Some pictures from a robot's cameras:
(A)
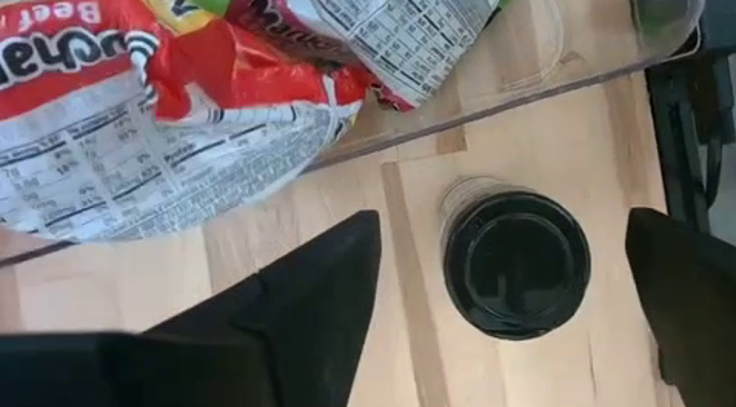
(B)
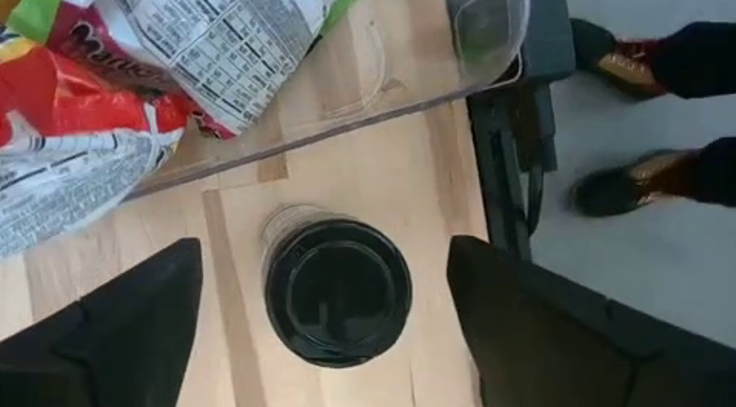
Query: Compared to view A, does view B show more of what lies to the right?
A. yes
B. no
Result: A
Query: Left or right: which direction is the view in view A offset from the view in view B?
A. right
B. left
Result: B
